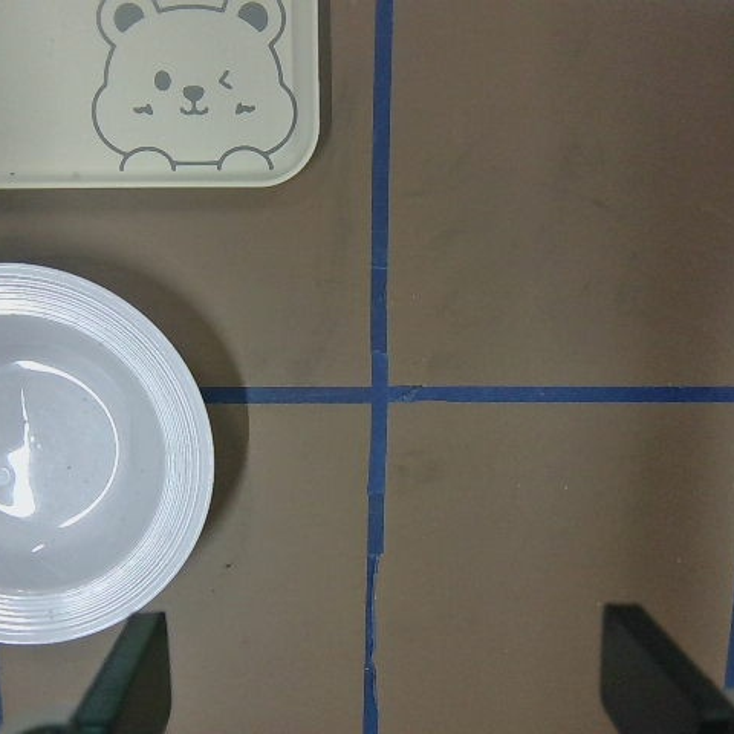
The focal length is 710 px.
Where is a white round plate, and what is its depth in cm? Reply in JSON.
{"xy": [23, 436], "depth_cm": 42.8}
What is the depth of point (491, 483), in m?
0.443
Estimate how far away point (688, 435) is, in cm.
44.0
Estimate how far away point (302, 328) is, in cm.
42.6
